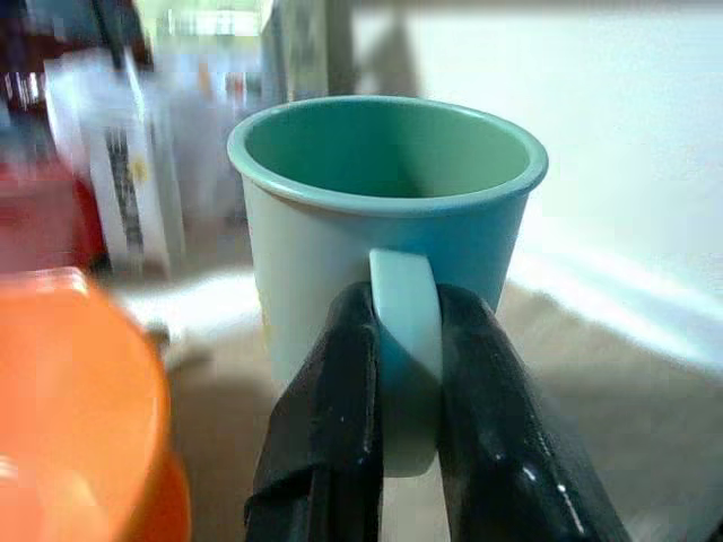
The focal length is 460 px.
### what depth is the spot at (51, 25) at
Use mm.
347

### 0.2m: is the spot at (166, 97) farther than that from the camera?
Yes.

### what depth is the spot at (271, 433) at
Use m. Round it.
0.06

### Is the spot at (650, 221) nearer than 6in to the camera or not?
No.

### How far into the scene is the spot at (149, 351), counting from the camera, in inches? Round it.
6

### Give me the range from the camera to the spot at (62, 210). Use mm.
295

